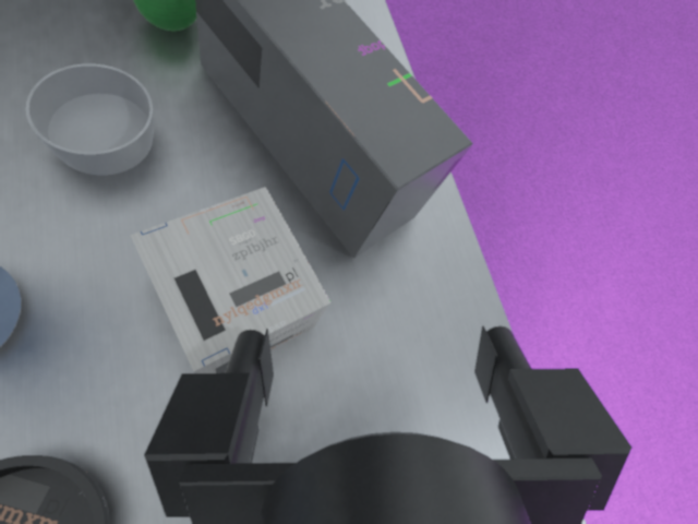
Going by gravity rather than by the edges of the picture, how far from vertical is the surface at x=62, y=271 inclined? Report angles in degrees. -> 90
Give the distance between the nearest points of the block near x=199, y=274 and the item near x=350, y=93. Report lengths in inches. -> 1.3
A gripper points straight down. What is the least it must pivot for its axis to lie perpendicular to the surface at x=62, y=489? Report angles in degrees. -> 0
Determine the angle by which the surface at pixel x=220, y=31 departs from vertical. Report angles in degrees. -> 0
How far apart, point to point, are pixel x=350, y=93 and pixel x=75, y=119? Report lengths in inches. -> 5.9
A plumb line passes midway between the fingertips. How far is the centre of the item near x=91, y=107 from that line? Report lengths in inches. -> 7.1
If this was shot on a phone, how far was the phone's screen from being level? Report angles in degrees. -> 27
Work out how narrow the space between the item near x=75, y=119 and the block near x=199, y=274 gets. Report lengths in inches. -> 2.2
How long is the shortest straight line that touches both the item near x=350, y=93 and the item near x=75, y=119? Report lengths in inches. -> 1.7
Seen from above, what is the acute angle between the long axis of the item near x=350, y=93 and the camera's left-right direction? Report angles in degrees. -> 51
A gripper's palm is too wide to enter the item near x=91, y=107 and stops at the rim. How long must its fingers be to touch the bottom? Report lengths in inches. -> 0.7
